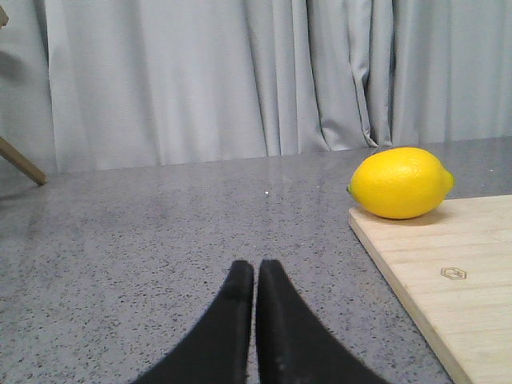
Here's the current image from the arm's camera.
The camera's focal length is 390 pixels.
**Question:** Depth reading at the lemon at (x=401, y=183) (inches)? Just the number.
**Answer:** 13.6

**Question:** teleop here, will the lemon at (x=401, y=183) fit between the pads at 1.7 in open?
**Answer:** no

